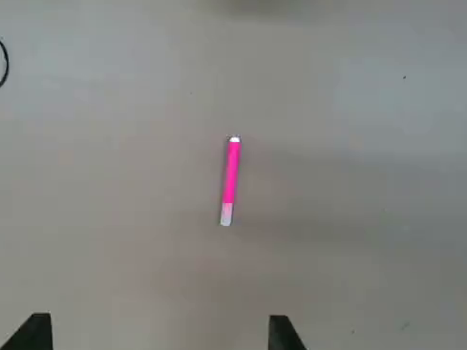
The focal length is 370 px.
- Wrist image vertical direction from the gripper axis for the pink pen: Up
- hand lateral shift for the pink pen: Right: 0.072 m
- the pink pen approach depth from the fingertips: 0.397 m
